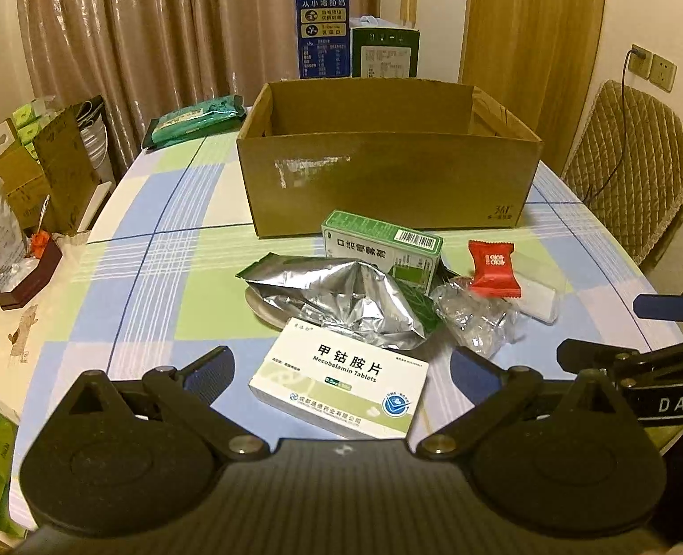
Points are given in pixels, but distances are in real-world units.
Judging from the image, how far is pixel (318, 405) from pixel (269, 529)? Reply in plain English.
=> A string stretched from pixel (318, 405) to pixel (269, 529) would measure 18.7 cm.
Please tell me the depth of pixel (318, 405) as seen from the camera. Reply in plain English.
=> The camera's distance to pixel (318, 405) comes out to 21.9 cm.
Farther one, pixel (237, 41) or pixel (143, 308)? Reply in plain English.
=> Comparing how far pixel (237, 41) and pixel (143, 308) are from the camera, the farther is pixel (237, 41).
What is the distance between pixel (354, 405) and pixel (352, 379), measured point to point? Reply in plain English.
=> The straight-line distance between pixel (354, 405) and pixel (352, 379) is 2.1 cm.
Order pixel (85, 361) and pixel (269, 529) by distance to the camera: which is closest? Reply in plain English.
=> In the comparison between pixel (85, 361) and pixel (269, 529), the closer to the camera is pixel (269, 529).
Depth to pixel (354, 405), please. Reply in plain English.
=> The distance between the lens and pixel (354, 405) is 21.9 cm.
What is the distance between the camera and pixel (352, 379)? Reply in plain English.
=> The range from the camera to pixel (352, 379) is 23.3 cm.
